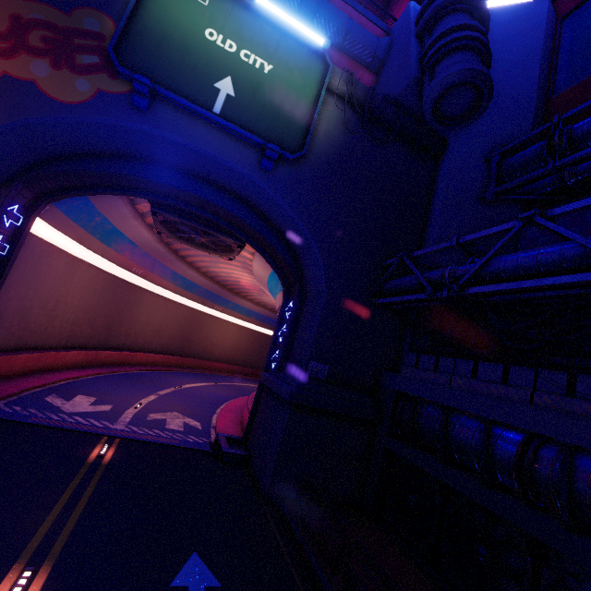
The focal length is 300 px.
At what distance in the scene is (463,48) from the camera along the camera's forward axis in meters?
12.4

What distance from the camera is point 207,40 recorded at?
1155 centimetres

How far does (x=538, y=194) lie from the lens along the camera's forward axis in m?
13.0

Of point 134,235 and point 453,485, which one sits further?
point 134,235

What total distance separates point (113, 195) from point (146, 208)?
3.91m

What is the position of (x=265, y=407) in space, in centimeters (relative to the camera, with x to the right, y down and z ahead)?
(-143, 533, 1403)

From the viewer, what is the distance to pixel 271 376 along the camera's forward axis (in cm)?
1427

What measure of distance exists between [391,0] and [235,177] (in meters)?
32.0

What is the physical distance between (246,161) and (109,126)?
509 centimetres

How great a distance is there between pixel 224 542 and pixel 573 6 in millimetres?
28559

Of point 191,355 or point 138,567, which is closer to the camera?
point 138,567

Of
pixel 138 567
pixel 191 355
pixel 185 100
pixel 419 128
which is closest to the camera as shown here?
pixel 138 567

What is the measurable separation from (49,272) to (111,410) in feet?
29.7

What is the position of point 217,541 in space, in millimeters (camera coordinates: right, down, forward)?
(-2148, 6773, 8133)

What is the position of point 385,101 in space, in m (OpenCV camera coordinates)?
(4.46, -9.63, 14.63)

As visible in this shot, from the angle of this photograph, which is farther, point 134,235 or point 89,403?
point 134,235

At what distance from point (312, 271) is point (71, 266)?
1652 centimetres

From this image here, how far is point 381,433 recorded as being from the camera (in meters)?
12.4

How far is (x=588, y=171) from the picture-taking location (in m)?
11.3

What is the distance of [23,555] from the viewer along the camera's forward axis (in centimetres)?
611

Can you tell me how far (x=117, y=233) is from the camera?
2098cm

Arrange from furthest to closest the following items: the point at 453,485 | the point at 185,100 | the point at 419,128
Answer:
the point at 419,128
the point at 185,100
the point at 453,485

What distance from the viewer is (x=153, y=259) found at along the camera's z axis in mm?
27344
